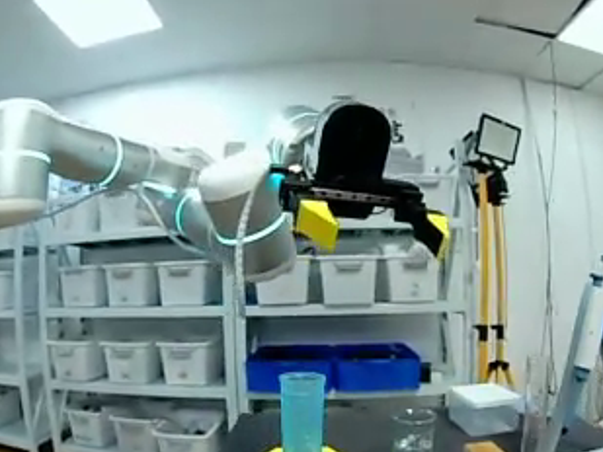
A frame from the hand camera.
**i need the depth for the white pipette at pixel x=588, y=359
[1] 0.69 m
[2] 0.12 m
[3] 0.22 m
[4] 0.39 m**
[4] 0.39 m

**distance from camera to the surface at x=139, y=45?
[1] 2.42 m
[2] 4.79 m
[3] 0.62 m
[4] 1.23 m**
[1] 2.42 m

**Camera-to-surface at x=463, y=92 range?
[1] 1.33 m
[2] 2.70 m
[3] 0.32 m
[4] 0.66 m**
[2] 2.70 m

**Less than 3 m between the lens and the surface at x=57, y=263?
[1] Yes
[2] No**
[1] Yes

